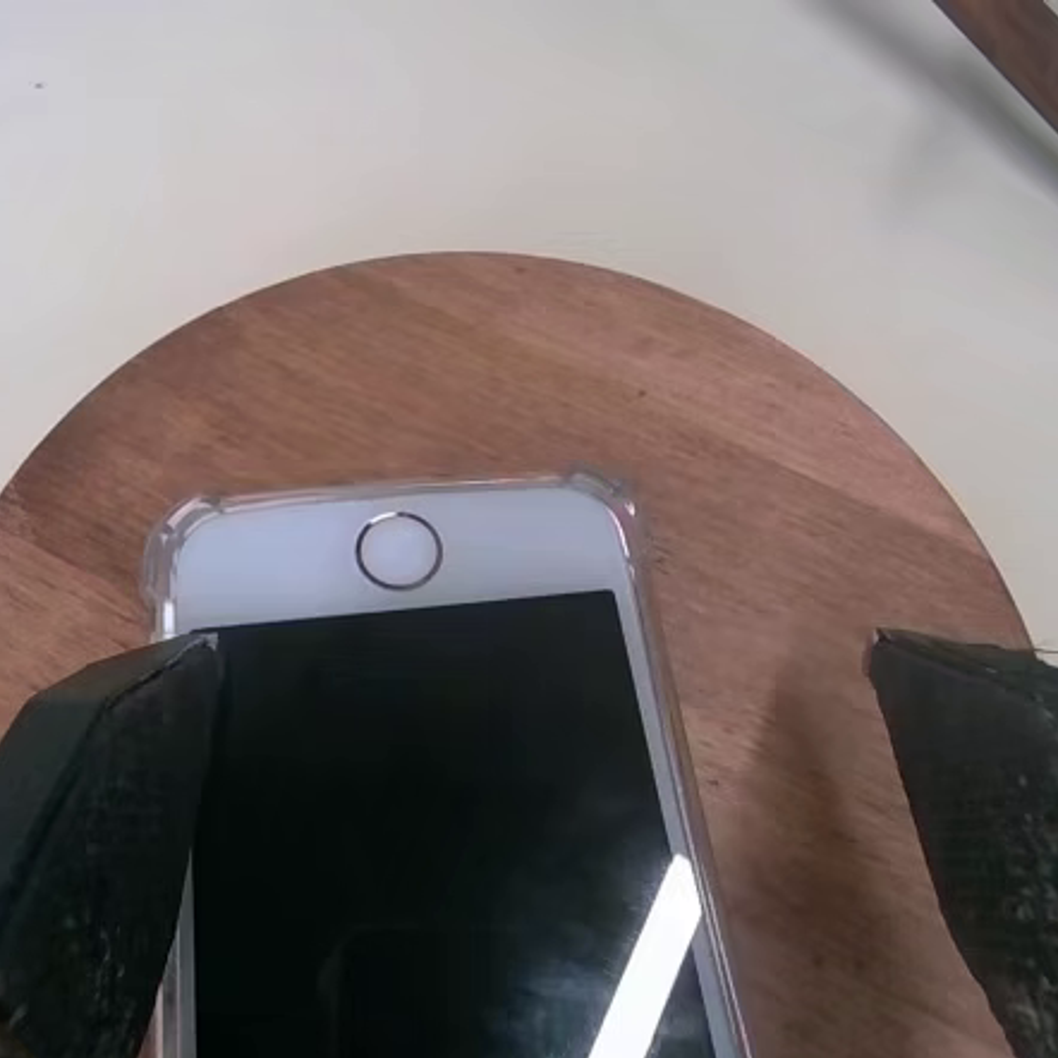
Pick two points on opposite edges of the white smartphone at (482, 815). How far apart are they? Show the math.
True span: about 5.3 cm
Edges: (201, 823), (696, 810)
Span in pixels = sqrt((696 - 201)^2 + (823 - 810)^2) = 495 px
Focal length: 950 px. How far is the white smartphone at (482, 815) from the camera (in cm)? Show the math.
Distance = focal length * true span / span in pixels = 950 * 5.3 / 495 = 10.2 cm
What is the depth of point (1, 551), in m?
0.119
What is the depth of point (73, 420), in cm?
12.8
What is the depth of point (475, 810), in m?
0.101
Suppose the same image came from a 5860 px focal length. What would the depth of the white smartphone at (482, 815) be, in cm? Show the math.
Distance = focal length * true span / span in pixels = 5860 * 5.3 / 495 = 62.7 cm
